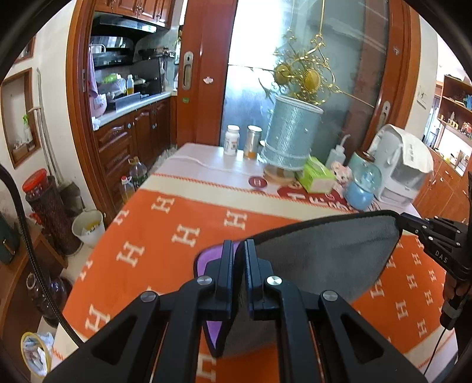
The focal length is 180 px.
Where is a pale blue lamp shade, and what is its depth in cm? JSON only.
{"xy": [291, 133], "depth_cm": 42.6}
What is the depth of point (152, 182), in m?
0.462
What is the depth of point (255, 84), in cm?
56.9
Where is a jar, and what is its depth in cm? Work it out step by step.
Pixel: (254, 141)
Edges: (249, 159), (255, 125)
Size in pixels = sqrt((255 - 249)^2 + (159 - 125)^2) = 35 px
Actual size ≈ 12.2 cm
Distance = focal length * actual size / size in pixels = 180 * 12.2 / 35 = 62.7 cm
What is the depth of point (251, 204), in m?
0.446
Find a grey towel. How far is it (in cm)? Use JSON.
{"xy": [324, 256], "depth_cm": 13.6}
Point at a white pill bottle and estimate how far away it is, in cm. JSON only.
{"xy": [232, 140], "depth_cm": 61.0}
